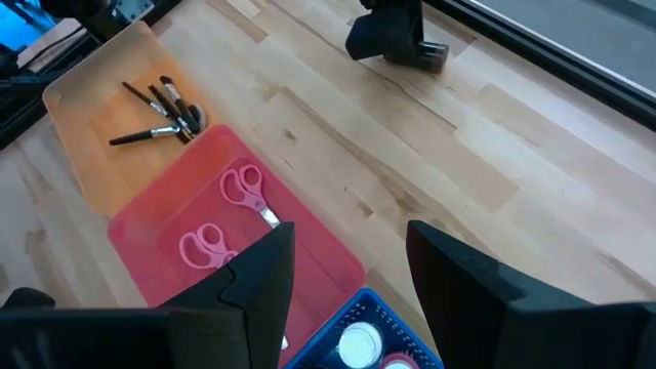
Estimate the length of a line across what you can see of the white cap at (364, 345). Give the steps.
Real size ≈ 3.4 cm
Opposite edges: (338, 345), (381, 345)
Size in the image = 381 - 338 = 43 px
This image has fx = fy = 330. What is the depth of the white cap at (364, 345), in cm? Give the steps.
Depth = focal length · real size / size in the image = 330 · 3.4 / 43 = 26.1 cm
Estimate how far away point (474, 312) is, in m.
0.069
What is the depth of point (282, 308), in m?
0.084
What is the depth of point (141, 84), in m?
0.539
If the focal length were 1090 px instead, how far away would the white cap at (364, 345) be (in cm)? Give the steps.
Depth = focal length · real size / size in the image = 1090 · 3.4 / 43 = 86.2 cm
